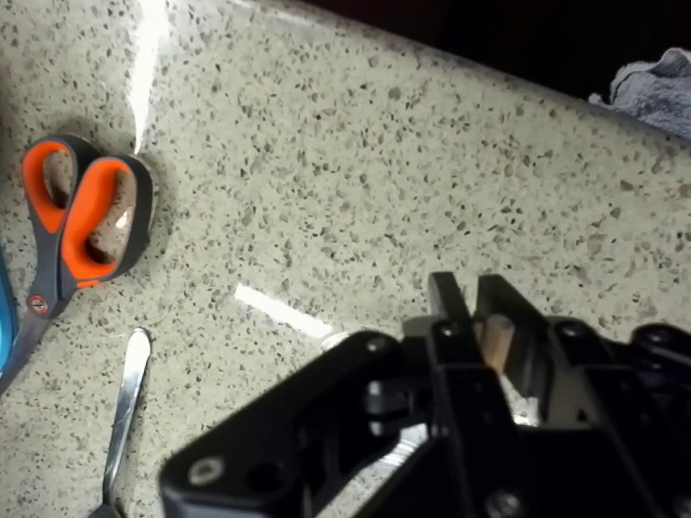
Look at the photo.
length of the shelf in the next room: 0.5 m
> In this image, which is closer: the metal utensil at 124,406 or pixel 199,80?
pixel 199,80
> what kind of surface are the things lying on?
a pale speckled countertop
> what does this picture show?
it's a view of a speckled counter with orange and grey scissors, a metal utensil and a grey cloth, with a black gripper in the foreground.
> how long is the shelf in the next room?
0.5 m
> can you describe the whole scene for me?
a black gripper reaches in from the bottom right over a pale, speckled countertop. scissors with orange and grey handles lie on the left, with a metal utensil handle below them and a bit of something blue at the left edge. a grey cloth sits at the upper right, and bright reflections show on the shiny surface.
